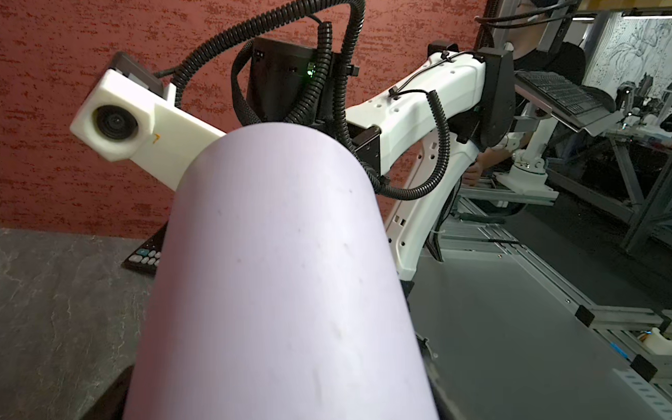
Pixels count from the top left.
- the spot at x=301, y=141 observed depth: 103 mm
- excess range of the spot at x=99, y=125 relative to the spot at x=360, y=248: 67 mm
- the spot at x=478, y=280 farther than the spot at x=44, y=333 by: 385 mm
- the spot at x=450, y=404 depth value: 76 mm
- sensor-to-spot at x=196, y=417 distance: 54 mm
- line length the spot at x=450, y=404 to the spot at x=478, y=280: 818 mm
